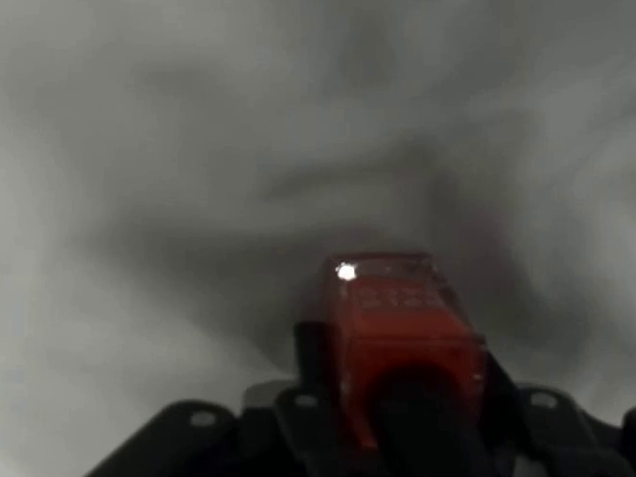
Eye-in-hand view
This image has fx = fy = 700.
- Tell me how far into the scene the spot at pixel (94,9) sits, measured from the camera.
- It's 0.144 m away.
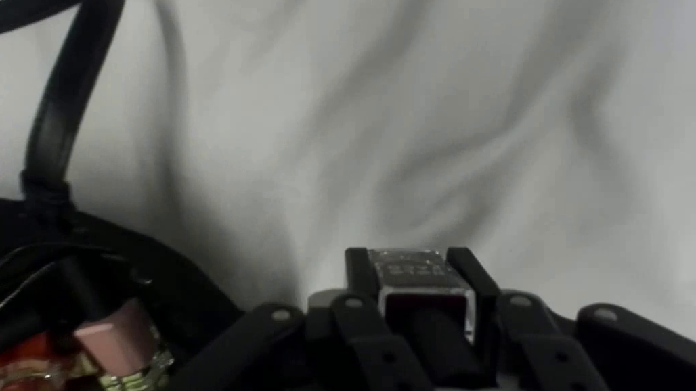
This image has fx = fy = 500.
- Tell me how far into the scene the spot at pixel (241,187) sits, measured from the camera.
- It's 0.276 m away.
